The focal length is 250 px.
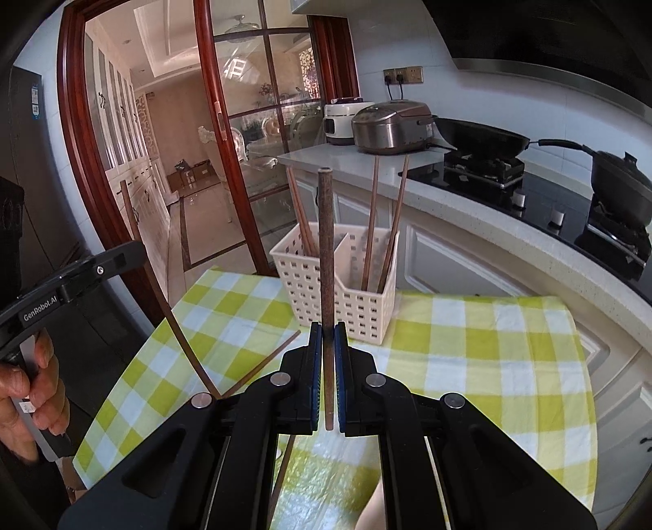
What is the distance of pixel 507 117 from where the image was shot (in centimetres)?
63.8

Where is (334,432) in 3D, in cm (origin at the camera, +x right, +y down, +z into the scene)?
(0.8, 19.5, 25.7)

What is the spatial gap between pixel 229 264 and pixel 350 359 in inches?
80.43

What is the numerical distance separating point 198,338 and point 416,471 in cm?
45.2

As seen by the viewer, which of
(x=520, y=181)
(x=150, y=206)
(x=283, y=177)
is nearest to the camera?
(x=520, y=181)

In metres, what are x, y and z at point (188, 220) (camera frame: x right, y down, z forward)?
(-1.932, -0.682, 3.052)

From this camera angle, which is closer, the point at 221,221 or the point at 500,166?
the point at 500,166

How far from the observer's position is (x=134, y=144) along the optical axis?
187.2 centimetres

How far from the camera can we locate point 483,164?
557mm

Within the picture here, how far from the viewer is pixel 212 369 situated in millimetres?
350

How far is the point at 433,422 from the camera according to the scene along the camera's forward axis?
0.07 m

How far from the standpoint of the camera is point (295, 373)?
0.08 metres

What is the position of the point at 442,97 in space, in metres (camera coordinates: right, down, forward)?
(0.508, -0.763, 0.839)

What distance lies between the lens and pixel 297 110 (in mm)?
1272

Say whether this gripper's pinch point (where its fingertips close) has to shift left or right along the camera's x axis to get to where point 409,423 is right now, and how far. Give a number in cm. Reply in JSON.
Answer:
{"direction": "right", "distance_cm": 2.2}

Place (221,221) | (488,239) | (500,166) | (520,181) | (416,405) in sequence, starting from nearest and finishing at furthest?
(416,405)
(488,239)
(500,166)
(520,181)
(221,221)

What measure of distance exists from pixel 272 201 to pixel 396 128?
903 mm

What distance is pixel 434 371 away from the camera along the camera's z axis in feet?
0.98

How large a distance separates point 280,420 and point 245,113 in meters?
1.44

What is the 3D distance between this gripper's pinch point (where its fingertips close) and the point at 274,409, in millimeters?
65

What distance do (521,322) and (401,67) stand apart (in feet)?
4.06

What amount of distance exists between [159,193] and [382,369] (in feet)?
11.88

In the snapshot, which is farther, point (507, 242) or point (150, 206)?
point (150, 206)

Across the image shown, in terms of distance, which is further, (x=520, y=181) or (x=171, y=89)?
(x=171, y=89)

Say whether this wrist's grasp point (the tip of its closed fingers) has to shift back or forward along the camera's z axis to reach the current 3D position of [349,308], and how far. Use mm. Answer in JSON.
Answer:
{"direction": "forward", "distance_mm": 192}

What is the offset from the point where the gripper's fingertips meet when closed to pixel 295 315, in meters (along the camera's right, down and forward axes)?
(-0.052, 0.035, 0.260)

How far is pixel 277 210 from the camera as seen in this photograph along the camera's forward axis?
152.6 cm
